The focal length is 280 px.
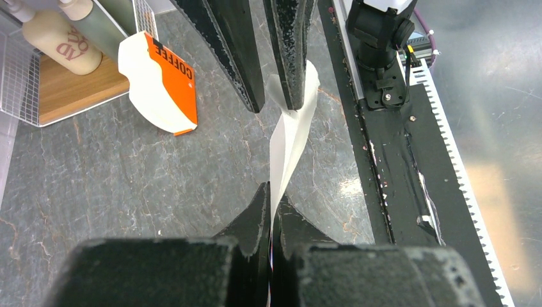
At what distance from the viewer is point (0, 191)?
0.58 metres

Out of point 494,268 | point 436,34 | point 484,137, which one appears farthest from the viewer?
point 436,34

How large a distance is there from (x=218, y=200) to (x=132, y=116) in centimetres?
26.8

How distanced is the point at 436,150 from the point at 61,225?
2.227ft

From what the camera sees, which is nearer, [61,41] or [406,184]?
[406,184]

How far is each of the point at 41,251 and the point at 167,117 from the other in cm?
34.6

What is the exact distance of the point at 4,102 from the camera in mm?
551

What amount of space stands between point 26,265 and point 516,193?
0.83 m

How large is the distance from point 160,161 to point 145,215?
0.336ft

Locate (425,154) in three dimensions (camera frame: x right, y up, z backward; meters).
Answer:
(0.245, -0.001, -0.432)

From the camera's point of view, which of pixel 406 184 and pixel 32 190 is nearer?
pixel 406 184

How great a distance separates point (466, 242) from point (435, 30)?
1.222ft

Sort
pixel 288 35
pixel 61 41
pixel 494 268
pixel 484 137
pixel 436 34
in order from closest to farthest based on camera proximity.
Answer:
1. pixel 288 35
2. pixel 494 268
3. pixel 484 137
4. pixel 436 34
5. pixel 61 41

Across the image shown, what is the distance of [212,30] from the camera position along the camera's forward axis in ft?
0.27

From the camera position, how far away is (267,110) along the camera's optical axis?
516 mm

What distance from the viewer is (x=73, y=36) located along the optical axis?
55.3cm

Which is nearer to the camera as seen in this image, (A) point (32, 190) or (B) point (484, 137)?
(B) point (484, 137)

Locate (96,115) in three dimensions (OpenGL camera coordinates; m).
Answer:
(-0.372, 0.081, -0.593)

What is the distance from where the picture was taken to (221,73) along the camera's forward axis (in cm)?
56.4

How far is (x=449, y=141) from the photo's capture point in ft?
1.42

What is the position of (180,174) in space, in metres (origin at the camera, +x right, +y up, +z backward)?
(-0.165, -0.039, -0.509)

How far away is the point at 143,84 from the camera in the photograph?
466 millimetres

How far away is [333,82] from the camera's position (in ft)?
1.67
